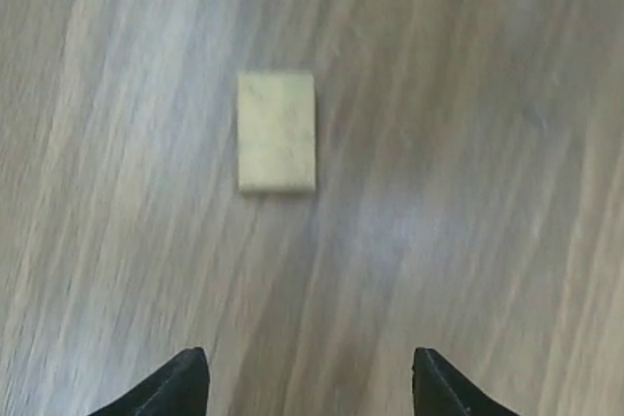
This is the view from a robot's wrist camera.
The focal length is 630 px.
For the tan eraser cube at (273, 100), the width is 2 cm.
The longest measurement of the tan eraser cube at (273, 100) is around 3 cm.
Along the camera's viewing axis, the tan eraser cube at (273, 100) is 17 cm out.
